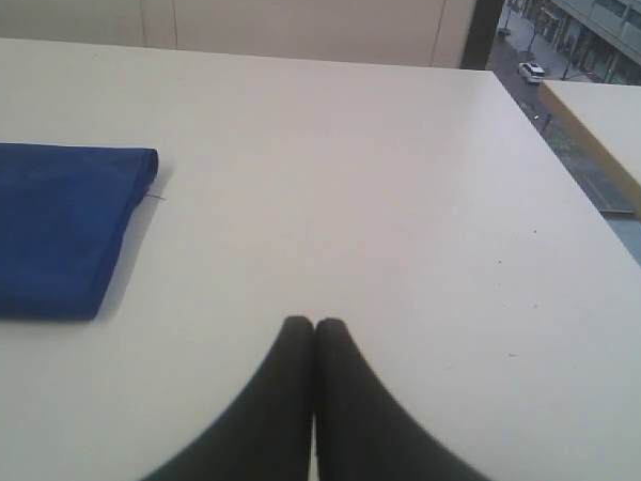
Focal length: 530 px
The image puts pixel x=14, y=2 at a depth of 1.004 meters.
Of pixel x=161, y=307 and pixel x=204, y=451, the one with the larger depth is pixel x=161, y=307.
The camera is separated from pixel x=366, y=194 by 0.455 meters.
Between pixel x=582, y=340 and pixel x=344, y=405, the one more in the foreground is pixel x=344, y=405.
